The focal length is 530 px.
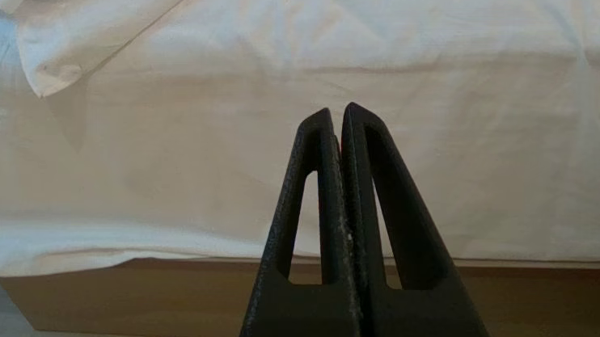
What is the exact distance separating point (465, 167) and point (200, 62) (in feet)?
0.845

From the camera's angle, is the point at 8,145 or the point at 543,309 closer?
the point at 8,145

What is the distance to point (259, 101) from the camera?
48.1cm

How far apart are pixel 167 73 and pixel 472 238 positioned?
0.334 metres

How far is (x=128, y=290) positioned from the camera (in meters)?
0.797

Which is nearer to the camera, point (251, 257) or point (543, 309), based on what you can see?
point (251, 257)

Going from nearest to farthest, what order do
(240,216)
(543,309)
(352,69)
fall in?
(352,69)
(240,216)
(543,309)

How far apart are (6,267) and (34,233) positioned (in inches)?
2.04

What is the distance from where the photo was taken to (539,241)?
1.715 feet

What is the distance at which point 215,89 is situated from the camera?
48.3cm

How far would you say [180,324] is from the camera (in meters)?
0.849

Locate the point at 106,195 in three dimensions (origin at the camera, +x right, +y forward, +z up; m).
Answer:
(-0.215, 0.582, -0.029)

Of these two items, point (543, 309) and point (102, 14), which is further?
point (543, 309)

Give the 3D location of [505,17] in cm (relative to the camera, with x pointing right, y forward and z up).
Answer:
(17.2, 44.1, 12.7)

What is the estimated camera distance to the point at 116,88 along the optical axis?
0.496m

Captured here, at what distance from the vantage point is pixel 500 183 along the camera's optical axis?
1.604ft

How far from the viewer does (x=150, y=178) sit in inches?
21.97

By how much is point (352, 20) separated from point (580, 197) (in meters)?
0.263

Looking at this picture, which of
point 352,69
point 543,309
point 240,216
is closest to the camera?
point 352,69

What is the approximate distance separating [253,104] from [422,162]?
0.163 metres

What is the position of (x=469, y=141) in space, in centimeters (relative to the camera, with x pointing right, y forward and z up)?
(14.9, 46.9, 2.5)

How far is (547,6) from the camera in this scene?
17.33 inches

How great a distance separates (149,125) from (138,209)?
0.117 metres
